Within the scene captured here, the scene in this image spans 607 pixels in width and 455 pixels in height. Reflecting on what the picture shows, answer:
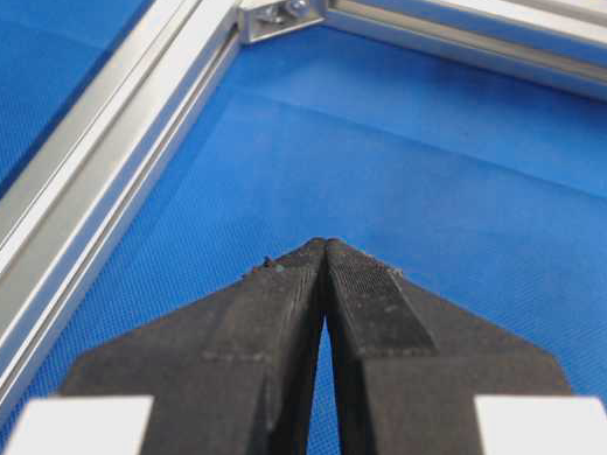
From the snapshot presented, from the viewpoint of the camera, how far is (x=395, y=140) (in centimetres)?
28.0

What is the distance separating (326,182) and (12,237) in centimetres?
10.7

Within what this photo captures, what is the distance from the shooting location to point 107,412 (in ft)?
0.23

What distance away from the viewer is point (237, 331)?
89mm

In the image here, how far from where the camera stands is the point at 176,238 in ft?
0.83

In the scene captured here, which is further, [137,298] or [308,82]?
[308,82]

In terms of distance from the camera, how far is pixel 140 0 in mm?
320

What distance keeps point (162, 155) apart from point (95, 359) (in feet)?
0.63

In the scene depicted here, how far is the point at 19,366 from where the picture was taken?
0.22m

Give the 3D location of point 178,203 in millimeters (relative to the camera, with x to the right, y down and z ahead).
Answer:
(-44, -8, 261)

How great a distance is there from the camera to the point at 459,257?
0.826 feet

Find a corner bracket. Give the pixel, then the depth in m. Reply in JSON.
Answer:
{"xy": [283, 8], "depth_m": 0.300}

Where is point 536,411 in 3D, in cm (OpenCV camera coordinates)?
(2.2, 1.7, 6.8)

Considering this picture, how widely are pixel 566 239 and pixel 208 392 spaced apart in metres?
0.21

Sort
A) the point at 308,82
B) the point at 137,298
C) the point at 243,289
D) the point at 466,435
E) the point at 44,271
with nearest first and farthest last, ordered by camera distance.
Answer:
the point at 466,435 → the point at 243,289 → the point at 44,271 → the point at 137,298 → the point at 308,82

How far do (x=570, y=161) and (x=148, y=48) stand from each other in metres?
0.16

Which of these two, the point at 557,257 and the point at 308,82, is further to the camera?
the point at 308,82

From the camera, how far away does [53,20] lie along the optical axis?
312 millimetres
